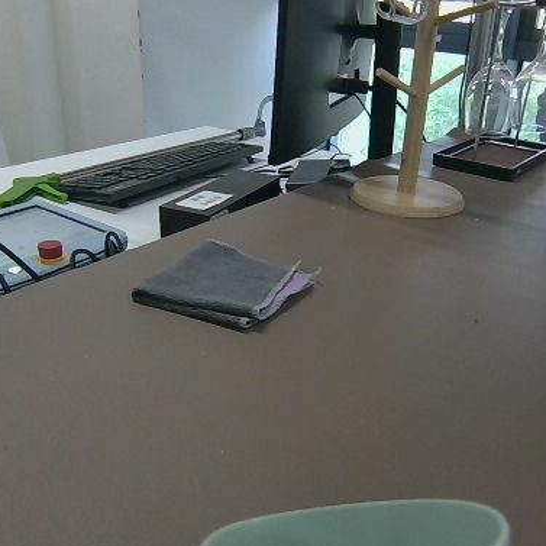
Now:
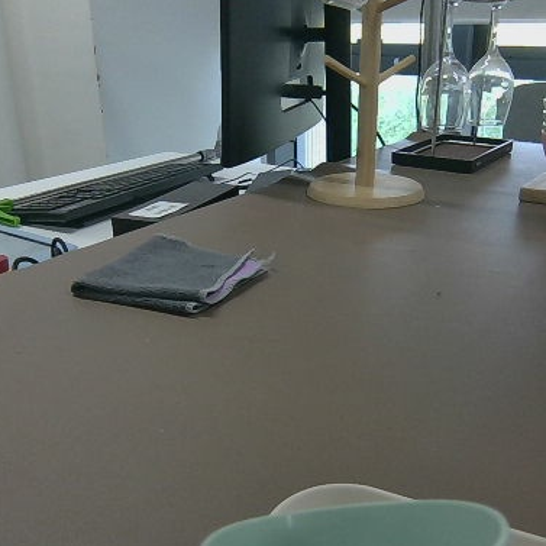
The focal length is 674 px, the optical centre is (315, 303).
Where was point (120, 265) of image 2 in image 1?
[177, 272]
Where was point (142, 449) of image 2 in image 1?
[205, 471]
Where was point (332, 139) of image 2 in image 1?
[375, 135]
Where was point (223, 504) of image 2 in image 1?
hidden
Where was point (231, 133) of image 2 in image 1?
[279, 129]
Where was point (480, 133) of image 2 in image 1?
[521, 136]
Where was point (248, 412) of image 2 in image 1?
[299, 438]
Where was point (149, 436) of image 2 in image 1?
[211, 458]
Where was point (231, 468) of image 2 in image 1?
[285, 496]
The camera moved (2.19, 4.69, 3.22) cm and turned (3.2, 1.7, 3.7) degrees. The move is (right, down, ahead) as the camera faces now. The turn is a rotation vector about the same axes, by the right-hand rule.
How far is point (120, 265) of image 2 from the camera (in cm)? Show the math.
Same point in image 1: (177, 272)
Lens distortion: small
Corrected for the turn = (177, 272) rotated by (-3.2, -1.7, -3.7) degrees = (156, 319)
Parallax in y = 319 - 265 = 54 px
Pixels from centre = 319 - 303 = 16 px
Depth = (focal length * move down - pixels from centre * move ahead) / parallax = (674 * 4.69 - 16 * 3.22) / 54 = (3161.06 - 51.52) / 54 = 3109.54 / 54 = 57.6 cm
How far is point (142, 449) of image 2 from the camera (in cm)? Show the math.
Same point in image 1: (205, 471)
Lens distortion: small
Corrected for the turn = (205, 471) rotated by (-3.2, -1.7, -3.7) degrees = (195, 520)
Parallax in y = 520 - 449 = 71 px
Pixels from centre = 520 - 303 = 217 px
Depth = (focal length * move down - pixels from centre * move ahead) / parallax = (674 * 4.69 - 217 * 3.22) / 71 = (3161.06 - 698.74) / 71 = 2462.32 / 71 = 34.7 cm
